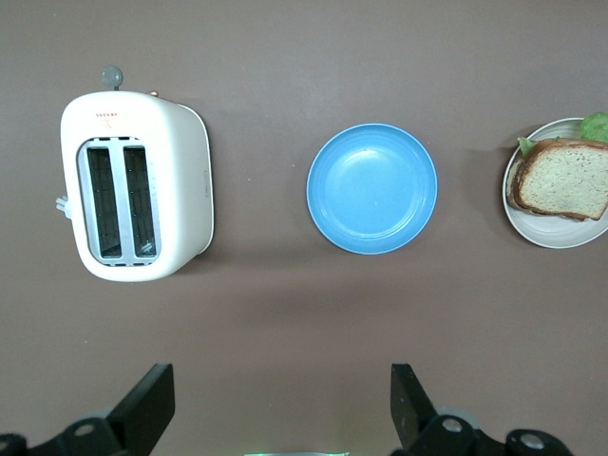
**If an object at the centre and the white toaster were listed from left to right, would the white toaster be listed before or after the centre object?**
Before.

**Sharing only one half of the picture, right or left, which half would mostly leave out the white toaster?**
Right.

